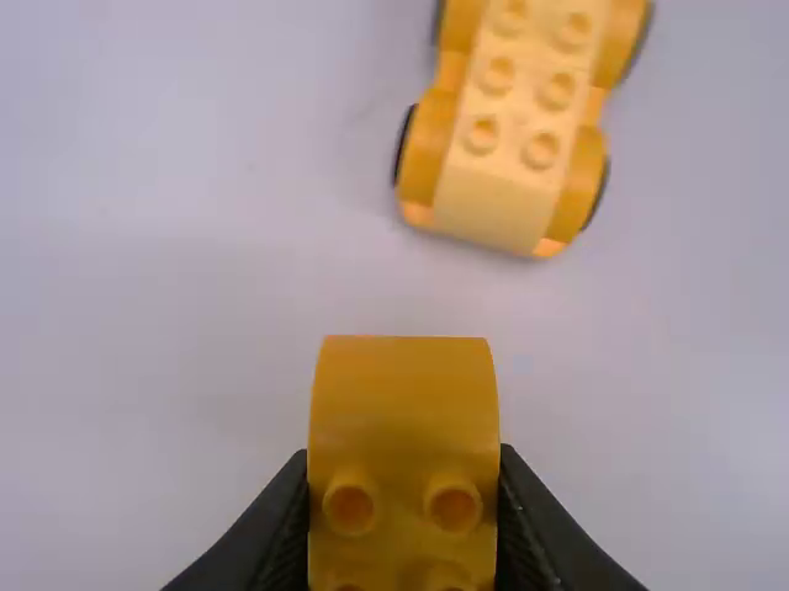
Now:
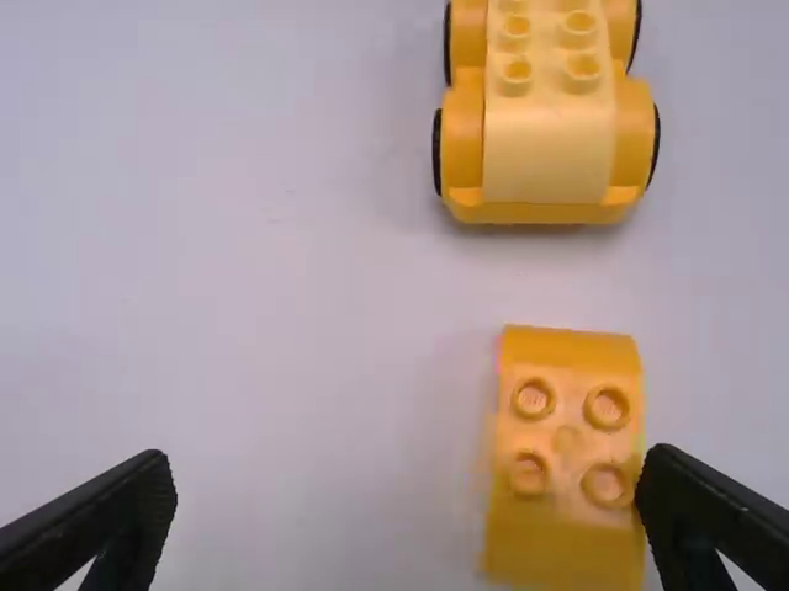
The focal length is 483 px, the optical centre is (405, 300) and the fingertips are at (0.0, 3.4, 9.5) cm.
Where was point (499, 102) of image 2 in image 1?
[461, 154]
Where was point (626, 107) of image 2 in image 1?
[575, 171]
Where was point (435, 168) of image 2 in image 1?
[395, 163]
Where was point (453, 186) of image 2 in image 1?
[404, 198]
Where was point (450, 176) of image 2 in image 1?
[404, 186]
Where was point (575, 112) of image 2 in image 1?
[525, 187]
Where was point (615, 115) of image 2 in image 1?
[560, 189]
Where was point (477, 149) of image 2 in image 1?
[434, 172]
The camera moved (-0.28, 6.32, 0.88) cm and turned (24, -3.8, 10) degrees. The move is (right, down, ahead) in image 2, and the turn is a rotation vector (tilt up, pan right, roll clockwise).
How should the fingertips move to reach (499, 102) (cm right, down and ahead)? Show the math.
Match in image 1: (461, 154)
Lens distortion: small
Corrected for the turn = (461, 154) rotated by (-24, 3.8, -10) degrees = (483, 350)
Shift in y = 350 - 102 = 248 px
Pixels from centre = 350 - 300 = 50 px
Depth = (focal length * move down - pixels from centre * move ahead) / shift = (483 * 6.32 - 50 * 0.88) / 248 = (3052.56 - 44) / 248 = 3008.56 / 248 = 12.1 cm
Right of the camera = (x - centre x) * depth / focal length = (499 - 405) * 12.1 / 483 = 2.4 cm
Down from the camera = (y - centre y) * depth / focal length = (102 - 300) * 12.1 / 483 = -5.0 cm
From the fingertips = (right, down, depth) - fingertips = (2.4, -5.0, 12.1) - (0.0, 3.4, 9.5) = (2.4, -8.4, 2.6) cm
If I closed now, would that point be between the fingertips? no
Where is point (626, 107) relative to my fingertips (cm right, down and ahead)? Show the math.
Match in image 1: (575, 171)
Lens distortion: small
Corrected for the turn = (575, 171) rotated by (-24, 3.8, -10) degrees = (598, 345)
Shift in y = 345 - 107 = 238 px
Pixels from centre = 345 - 300 = 45 px
Depth = (focal length * move down - pixels from centre * move ahead) / shift = (483 * 6.32 - 45 * 0.88) / 238 = (3052.56 - 39.6) / 238 = 3012.96 / 238 = 12.7 cm
Right of the camera: about 5.9 cm
Down from the camera: about -5.1 cm
From the fingertips = (right, down, depth) - fingertips = (5.9, -5.1, 12.7) - (0.0, 3.4, 9.5) = (5.9, -8.5, 3.2) cm
If I closed now, would that point be between the fingertips? no
